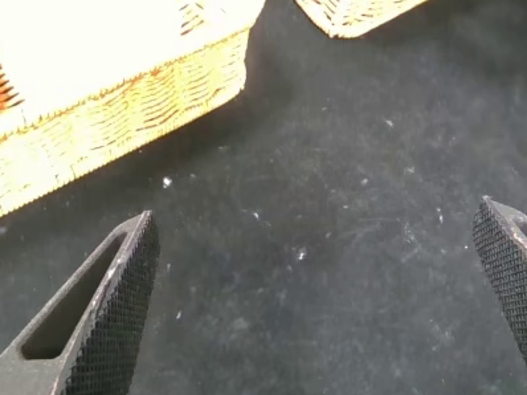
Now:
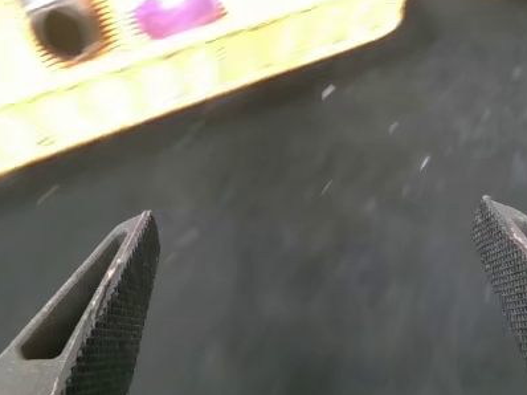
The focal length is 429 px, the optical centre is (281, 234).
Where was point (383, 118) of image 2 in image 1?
[242, 205]
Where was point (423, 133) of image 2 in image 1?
[294, 216]
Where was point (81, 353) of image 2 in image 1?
on the gripper
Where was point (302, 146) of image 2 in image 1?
hidden
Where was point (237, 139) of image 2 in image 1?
[47, 270]
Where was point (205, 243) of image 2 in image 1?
out of view
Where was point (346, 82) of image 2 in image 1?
[189, 166]
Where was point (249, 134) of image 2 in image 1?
[64, 259]
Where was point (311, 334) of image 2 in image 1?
out of view
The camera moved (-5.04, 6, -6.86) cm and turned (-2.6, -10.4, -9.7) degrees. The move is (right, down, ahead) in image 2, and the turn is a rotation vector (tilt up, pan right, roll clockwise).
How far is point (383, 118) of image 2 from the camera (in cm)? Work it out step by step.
Match in image 1: (242, 205)
Lens distortion: small
Without the rotation = (242, 205) rotated by (2.6, 10.4, 9.7) degrees = (327, 186)
Parallax in y = 186 - 118 = 68 px
Pixels from centre = 186 - 234 = -48 px
Depth = (focal length · move down - pixels from centre · move ahead) / parallax = (429 · 6 - (-48) · (-6.86)) / 68 = (2574 - 329.28) / 68 = 2244.72 / 68 = 33.0 cm
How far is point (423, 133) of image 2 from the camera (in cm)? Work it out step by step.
Match in image 1: (294, 216)
Lens distortion: small
Without the rotation = (294, 216) rotated by (2.6, 10.4, 9.7) degrees = (378, 205)
Parallax in y = 205 - 133 = 72 px
Pixels from centre = 205 - 234 = -29 px
Depth = (focal length · move down - pixels from centre · move ahead) / parallax = (429 · 6 - (-29) · (-6.86)) / 72 = (2574 - 198.94) / 72 = 2375.06 / 72 = 33.0 cm
